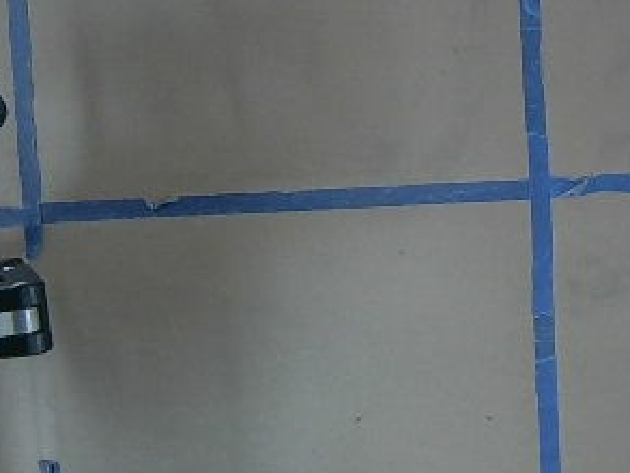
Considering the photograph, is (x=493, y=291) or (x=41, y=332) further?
(x=493, y=291)

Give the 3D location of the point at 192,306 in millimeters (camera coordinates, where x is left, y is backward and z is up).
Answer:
(59, -503, -34)

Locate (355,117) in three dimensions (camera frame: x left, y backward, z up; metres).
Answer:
(-0.020, -0.481, 0.057)

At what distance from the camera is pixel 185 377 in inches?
20.02

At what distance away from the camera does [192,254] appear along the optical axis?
0.500m

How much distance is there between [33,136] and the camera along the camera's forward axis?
50.1 centimetres

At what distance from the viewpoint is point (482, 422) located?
493 millimetres

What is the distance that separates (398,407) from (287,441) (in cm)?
5.8

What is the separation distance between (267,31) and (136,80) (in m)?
0.067

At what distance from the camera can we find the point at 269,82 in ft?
1.587

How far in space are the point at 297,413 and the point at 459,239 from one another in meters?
0.118

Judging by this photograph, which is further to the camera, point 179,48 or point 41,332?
point 179,48

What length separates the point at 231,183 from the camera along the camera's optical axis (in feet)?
1.617

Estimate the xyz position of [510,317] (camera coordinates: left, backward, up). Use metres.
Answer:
(-0.096, -0.484, -0.040)

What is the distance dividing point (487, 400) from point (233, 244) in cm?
14.7

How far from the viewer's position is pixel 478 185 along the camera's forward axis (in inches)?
18.82

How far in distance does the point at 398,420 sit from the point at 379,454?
2.0 cm

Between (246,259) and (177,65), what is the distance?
99mm

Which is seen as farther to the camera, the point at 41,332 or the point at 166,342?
the point at 166,342

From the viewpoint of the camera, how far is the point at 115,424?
0.516m

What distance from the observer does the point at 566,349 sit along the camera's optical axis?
0.483 meters
